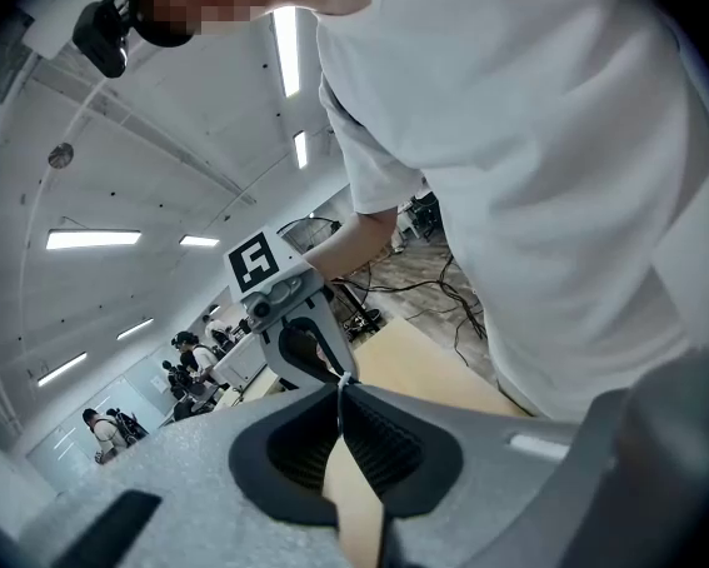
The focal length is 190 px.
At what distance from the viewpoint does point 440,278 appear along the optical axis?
7.944ft

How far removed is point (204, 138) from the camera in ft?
6.08

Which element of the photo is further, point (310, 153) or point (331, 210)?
point (331, 210)

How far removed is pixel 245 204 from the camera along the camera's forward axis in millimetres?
4566

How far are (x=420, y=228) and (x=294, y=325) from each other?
4.54 m

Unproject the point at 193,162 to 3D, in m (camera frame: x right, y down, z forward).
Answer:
(-2.375, -1.880, 1.973)

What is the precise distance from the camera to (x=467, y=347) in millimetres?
1354

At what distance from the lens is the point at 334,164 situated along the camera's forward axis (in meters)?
5.09

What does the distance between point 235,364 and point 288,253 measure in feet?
4.72

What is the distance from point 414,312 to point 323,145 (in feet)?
16.32

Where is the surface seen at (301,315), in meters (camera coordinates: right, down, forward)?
(-0.055, 0.034, 0.191)

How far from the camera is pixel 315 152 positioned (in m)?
4.56

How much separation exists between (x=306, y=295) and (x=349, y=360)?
0.265 ft

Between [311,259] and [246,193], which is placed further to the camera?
[246,193]

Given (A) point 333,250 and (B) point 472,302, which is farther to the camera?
(B) point 472,302

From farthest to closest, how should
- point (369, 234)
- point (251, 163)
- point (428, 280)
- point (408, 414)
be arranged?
point (251, 163)
point (428, 280)
point (369, 234)
point (408, 414)

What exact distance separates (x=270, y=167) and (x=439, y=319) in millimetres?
4415

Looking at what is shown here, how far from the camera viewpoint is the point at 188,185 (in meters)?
2.43

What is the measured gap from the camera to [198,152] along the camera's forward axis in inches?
77.49

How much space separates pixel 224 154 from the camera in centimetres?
246.4

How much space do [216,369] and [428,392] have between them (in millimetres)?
1396

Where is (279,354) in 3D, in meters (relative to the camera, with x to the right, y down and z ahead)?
(-0.077, 0.074, 0.178)

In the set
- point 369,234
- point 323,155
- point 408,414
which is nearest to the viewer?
point 408,414
